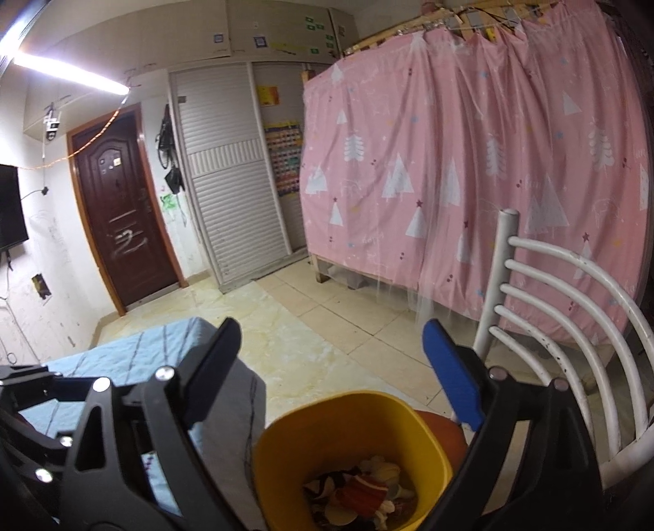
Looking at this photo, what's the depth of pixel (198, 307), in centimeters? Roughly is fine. Roughly 190 cm from the viewpoint.
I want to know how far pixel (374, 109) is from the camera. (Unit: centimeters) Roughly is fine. Maybe 115 cm.
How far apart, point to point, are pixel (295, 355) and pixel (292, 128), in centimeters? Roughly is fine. It comes to 197 cm.
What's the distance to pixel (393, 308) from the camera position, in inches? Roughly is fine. About 57 in.
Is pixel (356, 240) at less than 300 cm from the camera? Yep
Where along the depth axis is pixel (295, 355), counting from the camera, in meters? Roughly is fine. That's 1.26 m.
